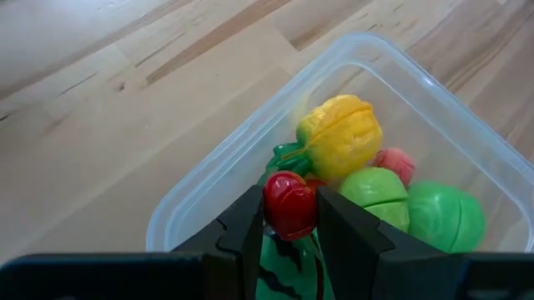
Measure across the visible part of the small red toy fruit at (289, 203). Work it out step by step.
Real size ≈ 2.6 cm
Edges: (289, 172), (289, 241)
Apparent size = 241 - 172 = 69 px
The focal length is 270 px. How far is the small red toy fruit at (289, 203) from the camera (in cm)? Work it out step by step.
Depth = focal length · real size / apparent size = 270 · 2.6 / 69 = 10.2 cm
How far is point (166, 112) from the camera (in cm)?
18.8
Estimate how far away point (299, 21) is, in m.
0.236
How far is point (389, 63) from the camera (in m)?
0.243
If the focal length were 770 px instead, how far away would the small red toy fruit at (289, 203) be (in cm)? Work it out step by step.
Depth = focal length · real size / apparent size = 770 · 2.6 / 69 = 29.0 cm
